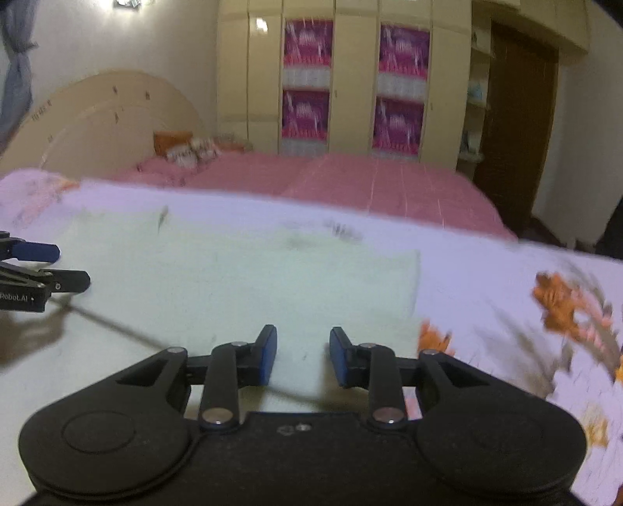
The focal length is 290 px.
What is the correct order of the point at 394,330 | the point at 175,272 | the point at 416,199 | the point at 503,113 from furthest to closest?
the point at 503,113 → the point at 416,199 → the point at 175,272 → the point at 394,330

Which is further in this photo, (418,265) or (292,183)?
(292,183)

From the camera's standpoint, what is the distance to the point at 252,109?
6.739 feet

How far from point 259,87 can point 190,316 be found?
2.294 m

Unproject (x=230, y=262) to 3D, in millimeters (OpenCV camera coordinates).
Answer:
(-63, -3, 228)

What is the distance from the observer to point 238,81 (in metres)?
1.919

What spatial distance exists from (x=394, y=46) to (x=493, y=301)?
2.146 meters

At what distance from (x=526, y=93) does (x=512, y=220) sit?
1.415 meters

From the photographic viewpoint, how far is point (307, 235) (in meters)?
0.263

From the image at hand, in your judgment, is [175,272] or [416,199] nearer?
[175,272]

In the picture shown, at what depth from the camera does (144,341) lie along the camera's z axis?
15.9cm

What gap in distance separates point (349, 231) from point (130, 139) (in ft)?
5.005

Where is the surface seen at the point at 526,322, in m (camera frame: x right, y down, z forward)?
(0.184, 0.048, 0.187)

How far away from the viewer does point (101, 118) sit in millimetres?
981

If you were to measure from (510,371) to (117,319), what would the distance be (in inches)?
10.95

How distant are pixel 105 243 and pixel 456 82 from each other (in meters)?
2.304

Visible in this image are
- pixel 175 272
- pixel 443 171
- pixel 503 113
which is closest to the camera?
pixel 175 272

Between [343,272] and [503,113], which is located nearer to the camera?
[343,272]

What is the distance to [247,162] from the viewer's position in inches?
61.87

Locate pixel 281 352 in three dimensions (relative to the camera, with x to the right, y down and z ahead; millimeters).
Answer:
(-14, 48, 156)

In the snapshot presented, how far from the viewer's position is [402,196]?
1.078 meters

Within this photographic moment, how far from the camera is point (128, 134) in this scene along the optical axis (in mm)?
1203

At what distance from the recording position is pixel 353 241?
261mm
